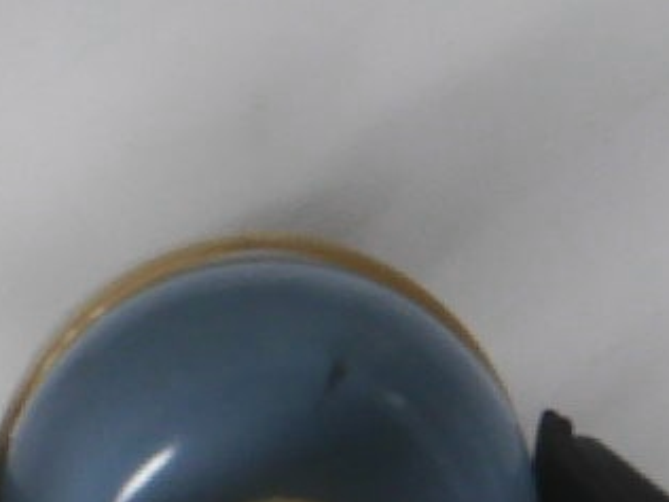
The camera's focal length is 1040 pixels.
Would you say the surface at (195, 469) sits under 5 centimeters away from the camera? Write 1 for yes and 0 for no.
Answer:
0
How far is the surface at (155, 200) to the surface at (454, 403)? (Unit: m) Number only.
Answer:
0.091
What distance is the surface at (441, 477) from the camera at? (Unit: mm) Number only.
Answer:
92
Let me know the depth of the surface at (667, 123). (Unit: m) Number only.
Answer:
0.188
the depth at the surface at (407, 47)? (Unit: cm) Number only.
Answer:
18.3
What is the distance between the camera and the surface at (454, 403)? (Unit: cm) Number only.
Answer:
9.5
